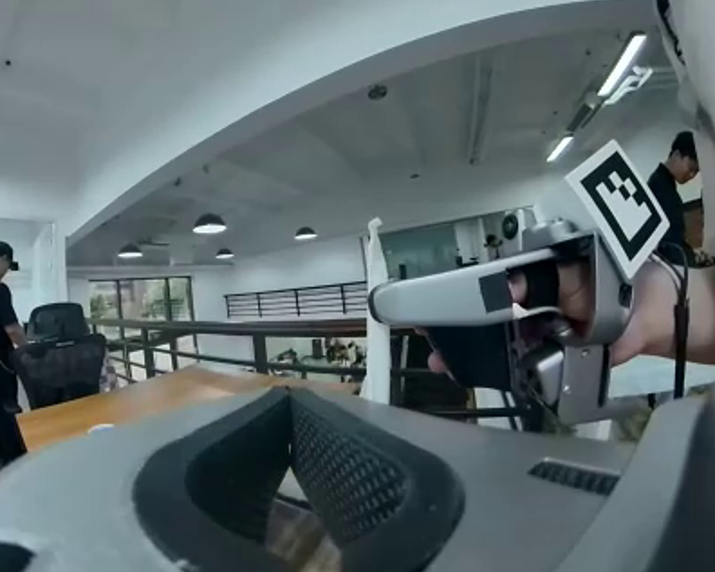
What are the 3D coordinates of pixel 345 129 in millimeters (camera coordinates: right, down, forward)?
(-96, -2569, 4078)

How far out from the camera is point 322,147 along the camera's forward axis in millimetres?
4552

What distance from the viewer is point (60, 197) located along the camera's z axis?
211.9 centimetres

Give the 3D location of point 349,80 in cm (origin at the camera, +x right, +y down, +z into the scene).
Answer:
(0.9, -101.3, 114.6)

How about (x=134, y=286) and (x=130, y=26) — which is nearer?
(x=130, y=26)

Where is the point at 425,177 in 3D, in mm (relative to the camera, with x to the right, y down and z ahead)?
(1771, -2650, 6614)

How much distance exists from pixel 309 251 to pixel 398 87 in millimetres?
5228

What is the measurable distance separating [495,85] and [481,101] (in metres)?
0.375

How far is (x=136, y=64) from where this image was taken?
161.0 cm

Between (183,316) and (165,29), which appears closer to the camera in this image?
(165,29)

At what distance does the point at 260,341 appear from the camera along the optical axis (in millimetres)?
1402

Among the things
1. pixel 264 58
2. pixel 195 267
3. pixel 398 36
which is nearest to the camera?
pixel 398 36

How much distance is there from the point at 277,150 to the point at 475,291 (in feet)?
16.490

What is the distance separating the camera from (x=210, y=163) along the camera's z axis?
12.997 ft

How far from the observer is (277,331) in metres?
1.385

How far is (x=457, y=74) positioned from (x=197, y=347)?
9777 mm

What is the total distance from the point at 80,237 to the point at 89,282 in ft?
10.985

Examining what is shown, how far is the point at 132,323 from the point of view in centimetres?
187.9

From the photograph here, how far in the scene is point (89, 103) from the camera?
176.1cm

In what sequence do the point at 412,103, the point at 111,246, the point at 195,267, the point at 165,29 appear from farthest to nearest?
the point at 195,267
the point at 111,246
the point at 412,103
the point at 165,29

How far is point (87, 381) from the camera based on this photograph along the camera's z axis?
1.022 meters

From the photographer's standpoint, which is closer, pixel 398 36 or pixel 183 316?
pixel 398 36

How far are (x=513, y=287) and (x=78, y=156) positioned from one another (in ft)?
15.118
